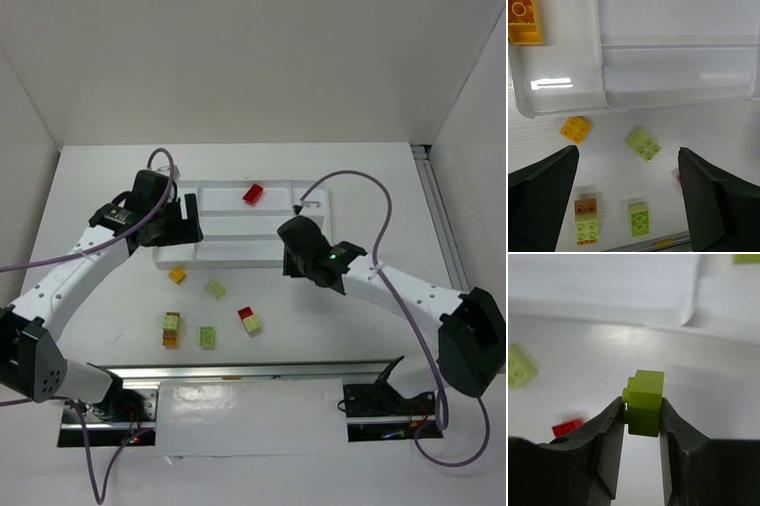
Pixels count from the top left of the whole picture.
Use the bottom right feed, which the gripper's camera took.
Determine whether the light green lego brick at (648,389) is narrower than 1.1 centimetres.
No.
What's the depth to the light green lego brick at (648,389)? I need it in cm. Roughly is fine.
About 12 centimetres.
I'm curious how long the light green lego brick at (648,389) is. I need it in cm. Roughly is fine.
About 4 centimetres.
